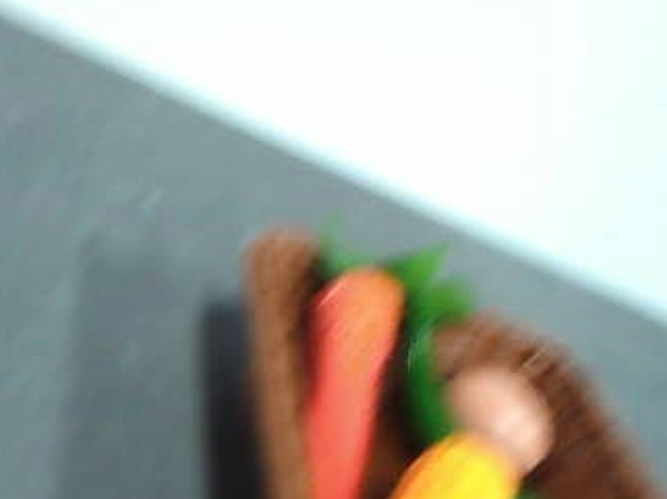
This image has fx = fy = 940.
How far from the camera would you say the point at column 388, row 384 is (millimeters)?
roughly 463 millimeters
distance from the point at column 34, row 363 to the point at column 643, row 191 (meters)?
roughly 0.612 meters
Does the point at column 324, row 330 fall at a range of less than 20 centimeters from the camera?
nope
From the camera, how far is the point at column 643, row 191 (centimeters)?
roughly 84.4 centimeters
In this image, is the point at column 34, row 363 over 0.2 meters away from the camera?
yep
